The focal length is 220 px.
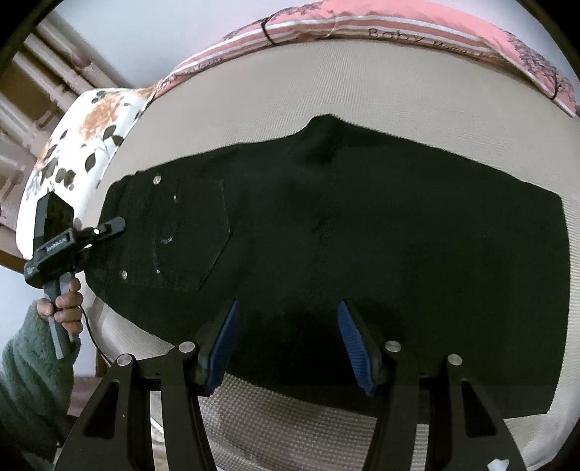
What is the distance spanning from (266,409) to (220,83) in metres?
0.47

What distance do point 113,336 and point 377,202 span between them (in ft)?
1.11

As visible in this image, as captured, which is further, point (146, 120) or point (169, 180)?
point (146, 120)

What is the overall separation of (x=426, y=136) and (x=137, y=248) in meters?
0.32

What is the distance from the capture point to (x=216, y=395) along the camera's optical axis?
14.7 centimetres

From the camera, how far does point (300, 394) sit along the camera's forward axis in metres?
0.13

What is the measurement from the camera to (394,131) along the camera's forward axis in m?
0.18

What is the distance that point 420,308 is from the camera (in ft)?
0.41

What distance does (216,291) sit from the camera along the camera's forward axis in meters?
0.18

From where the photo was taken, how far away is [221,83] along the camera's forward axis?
1.036 feet

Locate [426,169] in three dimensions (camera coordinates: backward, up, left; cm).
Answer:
(-15.2, 6.3, -11.4)

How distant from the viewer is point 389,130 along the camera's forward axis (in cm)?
18.0

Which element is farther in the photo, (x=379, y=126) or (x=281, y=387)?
(x=379, y=126)

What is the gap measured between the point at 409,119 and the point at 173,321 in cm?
30.4

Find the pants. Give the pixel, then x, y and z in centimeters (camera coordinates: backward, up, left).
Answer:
(362, 232), at (-15.7, 1.0, -5.4)

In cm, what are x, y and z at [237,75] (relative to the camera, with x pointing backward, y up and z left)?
(-30.5, 30.2, 9.0)

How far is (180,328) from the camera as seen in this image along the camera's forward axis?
176mm

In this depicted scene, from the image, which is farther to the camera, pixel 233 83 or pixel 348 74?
pixel 233 83
